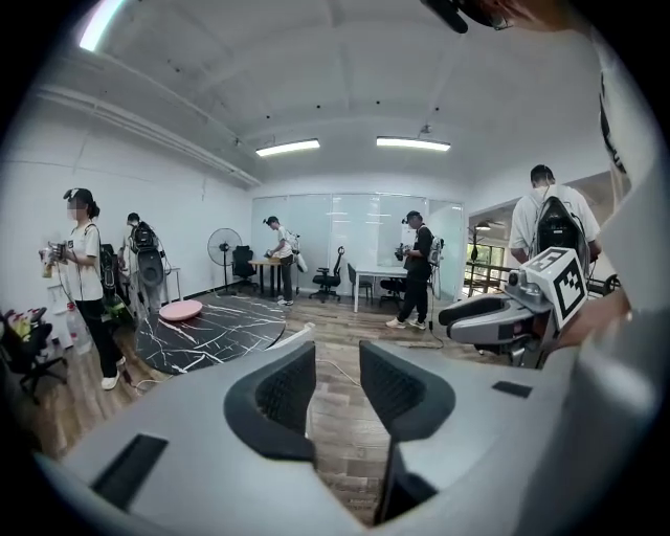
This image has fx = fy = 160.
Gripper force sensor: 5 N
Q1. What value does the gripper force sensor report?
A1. The gripper force sensor reports 5 N.

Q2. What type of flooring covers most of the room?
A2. Most of the room has wood-look plank flooring.

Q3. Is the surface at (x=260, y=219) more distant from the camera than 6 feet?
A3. yes

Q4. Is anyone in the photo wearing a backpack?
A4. Yes, a backpack is being worn in the photo.

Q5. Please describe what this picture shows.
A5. The picture shows a wide-angle view past dark gripper jaws of several people wearing backpacks and standing around a white-walled room with tables, office chairs and a standing fan.

